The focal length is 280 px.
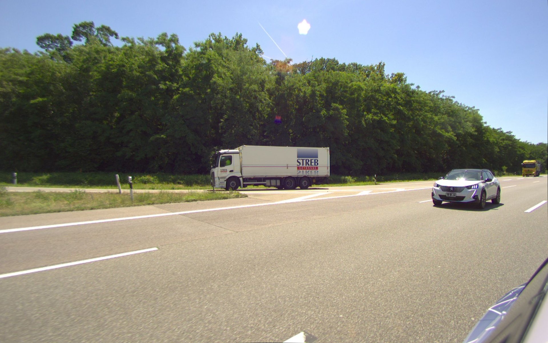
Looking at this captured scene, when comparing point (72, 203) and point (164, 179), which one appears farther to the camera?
point (164, 179)

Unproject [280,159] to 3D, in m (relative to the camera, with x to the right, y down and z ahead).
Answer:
(0.79, -0.67, 22.23)

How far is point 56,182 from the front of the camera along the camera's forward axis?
87.0 feet

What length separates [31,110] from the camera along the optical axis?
34587mm

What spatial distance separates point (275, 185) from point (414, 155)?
111ft

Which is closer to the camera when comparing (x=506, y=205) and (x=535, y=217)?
(x=535, y=217)

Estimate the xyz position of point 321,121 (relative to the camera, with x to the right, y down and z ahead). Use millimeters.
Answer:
(6338, -5550, 35363)

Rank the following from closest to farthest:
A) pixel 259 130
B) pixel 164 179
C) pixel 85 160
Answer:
pixel 164 179 < pixel 85 160 < pixel 259 130

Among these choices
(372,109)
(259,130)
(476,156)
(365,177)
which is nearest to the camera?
(365,177)

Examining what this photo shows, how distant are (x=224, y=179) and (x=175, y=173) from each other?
43.5ft

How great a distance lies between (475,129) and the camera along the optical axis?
2291 inches

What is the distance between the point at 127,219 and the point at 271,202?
5.75m

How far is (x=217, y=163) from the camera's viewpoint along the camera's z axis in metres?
21.1

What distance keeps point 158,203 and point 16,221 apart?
183 inches

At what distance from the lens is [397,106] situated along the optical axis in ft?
145

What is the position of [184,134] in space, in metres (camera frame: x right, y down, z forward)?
(-9.14, -3.46, 30.27)

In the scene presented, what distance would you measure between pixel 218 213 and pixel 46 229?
4508 millimetres

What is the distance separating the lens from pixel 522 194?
54.3 feet

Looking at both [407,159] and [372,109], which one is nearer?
[372,109]

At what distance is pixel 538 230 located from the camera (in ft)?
22.5

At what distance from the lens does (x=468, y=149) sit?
61.8 meters

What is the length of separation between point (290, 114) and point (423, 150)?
3085 cm

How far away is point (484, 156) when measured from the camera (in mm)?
74137
